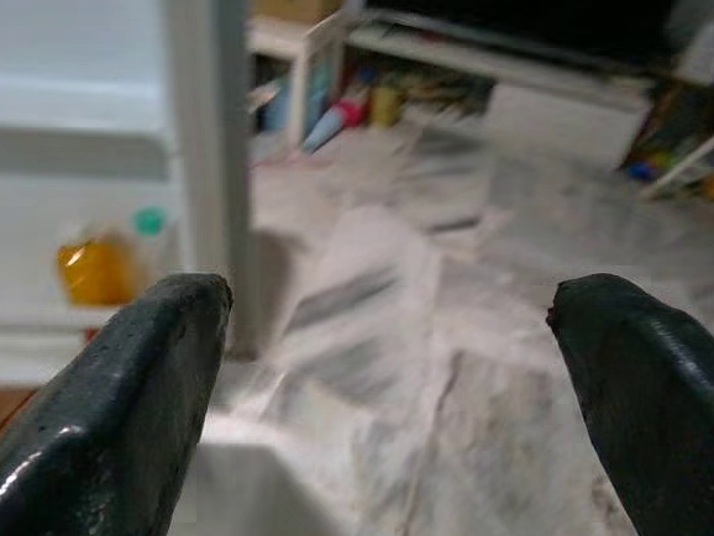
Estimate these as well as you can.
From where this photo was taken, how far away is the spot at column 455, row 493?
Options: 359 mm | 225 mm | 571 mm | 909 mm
909 mm
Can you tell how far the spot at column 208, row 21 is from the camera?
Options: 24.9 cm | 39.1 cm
39.1 cm
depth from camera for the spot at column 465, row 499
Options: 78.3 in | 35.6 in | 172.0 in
35.6 in
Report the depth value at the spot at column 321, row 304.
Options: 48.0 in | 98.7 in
48.0 in
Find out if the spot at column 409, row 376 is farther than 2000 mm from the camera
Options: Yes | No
No
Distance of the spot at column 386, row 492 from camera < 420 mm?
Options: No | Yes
No
